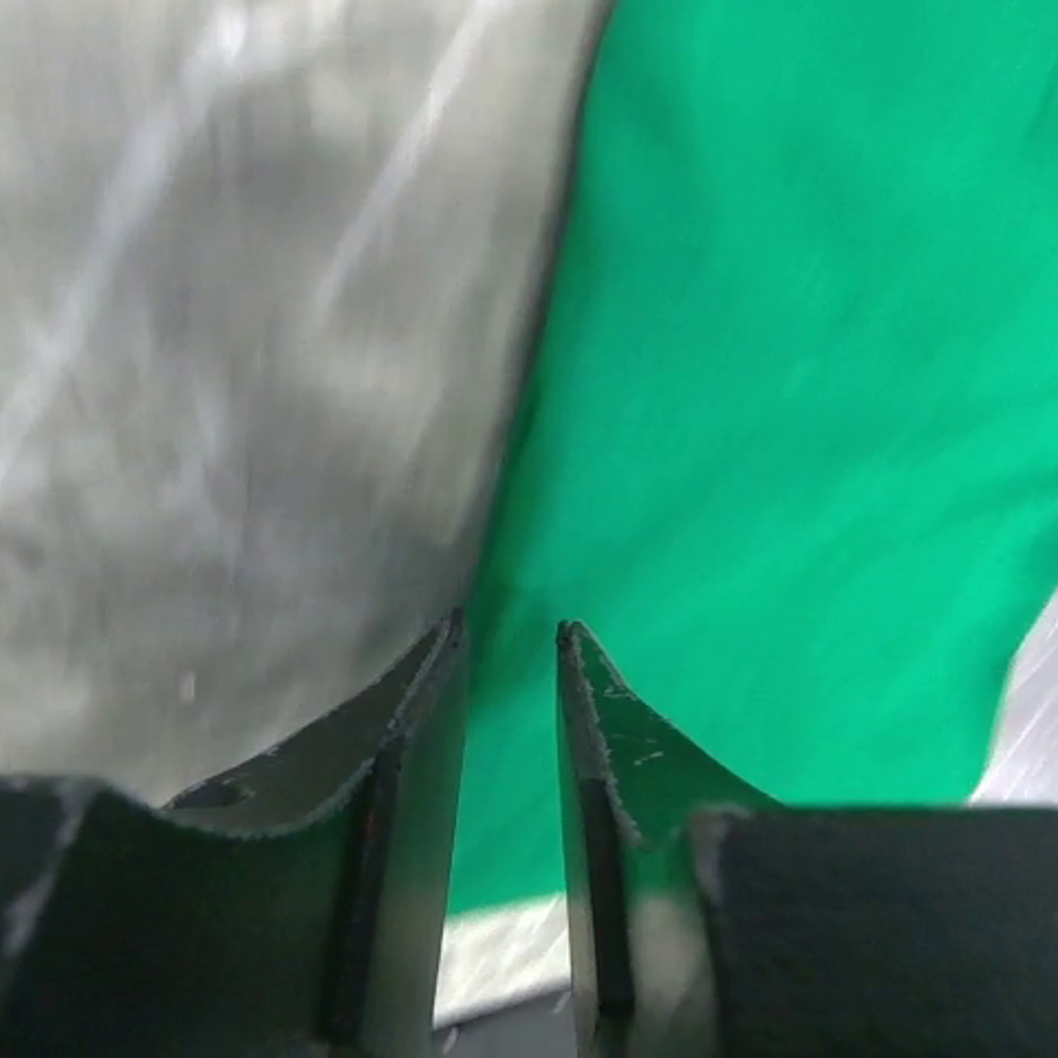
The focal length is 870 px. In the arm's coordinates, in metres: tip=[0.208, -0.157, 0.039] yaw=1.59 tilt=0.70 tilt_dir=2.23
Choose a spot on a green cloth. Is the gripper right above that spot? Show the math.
Green cloth: at (869, 342)
Going straight down, the gripper lands at: (433, 564)
Error right in the image ≈ 0.114 m
Error up in the image ≈ 0.031 m
Image right, in the arm's axes = (cos(yaw), sin(yaw)) = (cos(1.59), sin(1.59)) = (-0.019, 1.000)
Image up, in the arm's axes = (-sin(yaw), cos(yaw)) = (-1.000, -0.019)
Move = error right · image right + error up · image up = 0.114 · (-0.019, 1.000) + 0.031 · (-1.000, -0.019) = (-0.033, 0.113) m
Goal = tip + move = (0.208, -0.157) + (-0.033, 0.113) = (0.175, -0.044) m
Distance to move = √((-0.033)² + 0.113²) = 0.118 m
Lined up (within 0.02 m)? 0.118 ≥ 0.02, so no
